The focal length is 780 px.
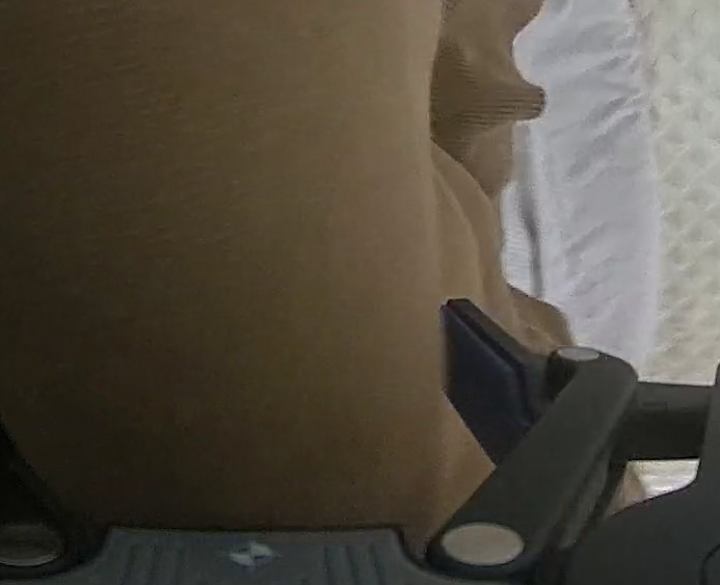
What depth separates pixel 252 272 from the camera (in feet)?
0.255

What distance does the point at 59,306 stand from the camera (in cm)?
7.6

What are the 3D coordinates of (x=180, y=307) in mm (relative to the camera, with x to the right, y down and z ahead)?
(-18, 2, 77)

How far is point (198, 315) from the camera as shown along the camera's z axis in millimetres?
77

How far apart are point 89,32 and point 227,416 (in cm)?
4.1

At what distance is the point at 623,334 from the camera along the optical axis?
98.6 cm

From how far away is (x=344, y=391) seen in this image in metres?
0.083

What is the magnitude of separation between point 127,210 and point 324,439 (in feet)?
0.105

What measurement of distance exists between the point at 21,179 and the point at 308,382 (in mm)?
36

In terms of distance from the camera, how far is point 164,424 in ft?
0.260

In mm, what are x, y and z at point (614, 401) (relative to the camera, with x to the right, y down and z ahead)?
(32, 15, 93)

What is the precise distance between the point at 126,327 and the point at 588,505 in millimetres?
53

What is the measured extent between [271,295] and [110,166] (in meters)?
0.021

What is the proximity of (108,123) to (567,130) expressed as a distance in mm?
806

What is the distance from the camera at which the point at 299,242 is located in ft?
0.260

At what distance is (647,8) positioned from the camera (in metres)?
1.063

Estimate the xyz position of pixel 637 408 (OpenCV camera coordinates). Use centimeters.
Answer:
(3.5, 1.6, 9.4)

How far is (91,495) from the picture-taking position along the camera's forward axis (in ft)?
0.267
